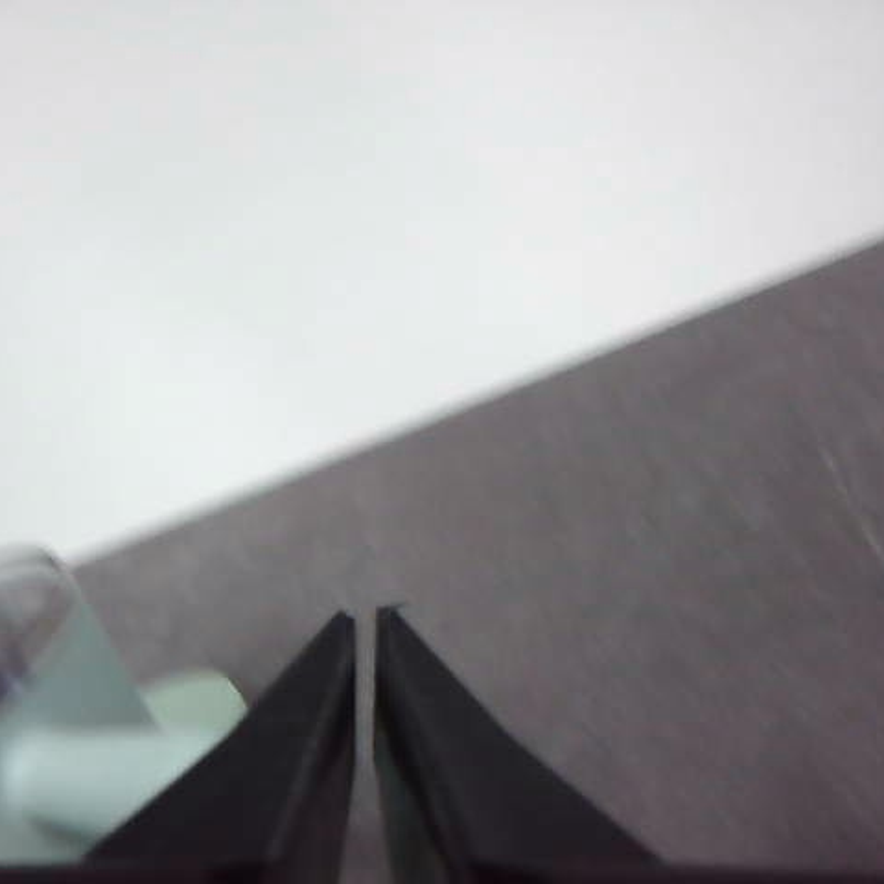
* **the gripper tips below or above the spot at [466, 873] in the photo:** Above
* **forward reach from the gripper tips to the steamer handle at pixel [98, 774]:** 9 cm
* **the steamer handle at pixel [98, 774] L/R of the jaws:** Left
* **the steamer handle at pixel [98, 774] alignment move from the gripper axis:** 8 cm left, 11 cm down
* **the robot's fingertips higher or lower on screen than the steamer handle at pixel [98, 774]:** Higher
